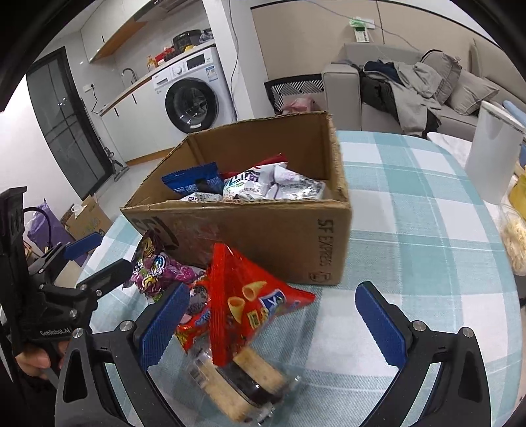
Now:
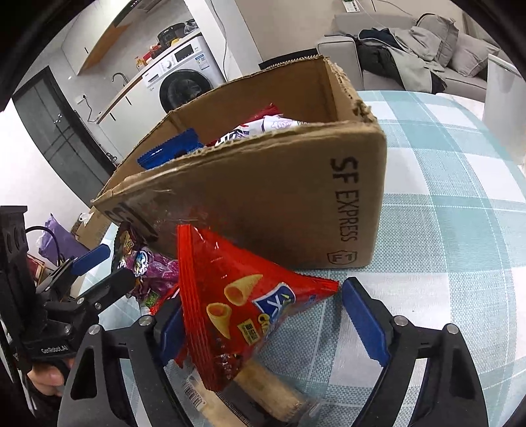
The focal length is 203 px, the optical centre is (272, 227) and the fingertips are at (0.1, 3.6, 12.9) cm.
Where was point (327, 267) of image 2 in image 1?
[308, 283]
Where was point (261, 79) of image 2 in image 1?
[273, 124]
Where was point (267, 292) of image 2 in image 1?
[268, 294]
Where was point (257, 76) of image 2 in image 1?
[269, 121]
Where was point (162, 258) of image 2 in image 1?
[176, 263]
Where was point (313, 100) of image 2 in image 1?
[313, 149]
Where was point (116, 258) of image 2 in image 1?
[135, 259]
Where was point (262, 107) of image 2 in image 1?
[272, 154]
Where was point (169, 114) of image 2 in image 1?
[188, 137]
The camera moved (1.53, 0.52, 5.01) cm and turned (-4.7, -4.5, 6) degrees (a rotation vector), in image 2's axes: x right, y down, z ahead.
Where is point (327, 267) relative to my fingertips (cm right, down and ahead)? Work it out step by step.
Same point in image 1: (308, 283)
Lens distortion: small
With the camera's turn undone = (308, 283) rotated by (4.7, 4.5, -6) degrees = (329, 261)
Disparity in y = 261 - 267 = -6 px, too small to triangulate
Estimated depth ≈ 13.5 cm
Right of the camera ≈ 3.8 cm
Down from the camera ≈ 2.8 cm
From the fingertips = (right, down, depth) - fingertips = (3.8, 2.8, 13.5) - (0.1, 3.6, 12.9) = (3.7, -0.8, 0.6) cm
Would closing now pinch that exact spot? maybe
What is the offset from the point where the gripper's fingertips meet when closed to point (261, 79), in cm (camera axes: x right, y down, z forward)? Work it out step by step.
Same point in image 1: (273, 124)
Lens distortion: too large to triangulate
Estimated depth ≈ 16.9 cm
Right of the camera ≈ -1.1 cm
Down from the camera ≈ -15.4 cm
From the fingertips = (right, down, depth) - fingertips = (-1.1, -15.4, 16.9) - (0.1, 3.6, 12.9) = (-1.2, -19.0, 4.0) cm
Would closing now pinch that exact spot? no
